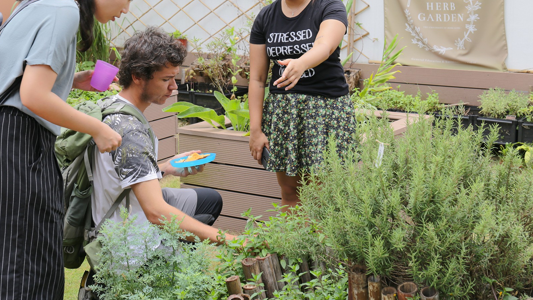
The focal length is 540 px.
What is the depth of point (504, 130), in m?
4.133
